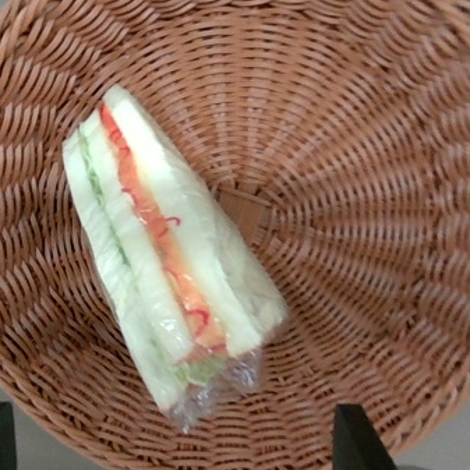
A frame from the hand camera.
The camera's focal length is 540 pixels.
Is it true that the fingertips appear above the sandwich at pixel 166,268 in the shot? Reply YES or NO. NO.
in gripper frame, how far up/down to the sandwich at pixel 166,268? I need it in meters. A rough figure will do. The gripper should go 0.03 meters up.
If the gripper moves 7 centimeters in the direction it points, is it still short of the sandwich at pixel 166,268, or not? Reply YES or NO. NO.
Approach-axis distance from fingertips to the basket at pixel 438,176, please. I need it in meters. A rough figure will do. About 0.14 meters along the axis.
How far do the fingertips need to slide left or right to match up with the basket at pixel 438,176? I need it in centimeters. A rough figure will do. Looks like 13 centimeters to the right.
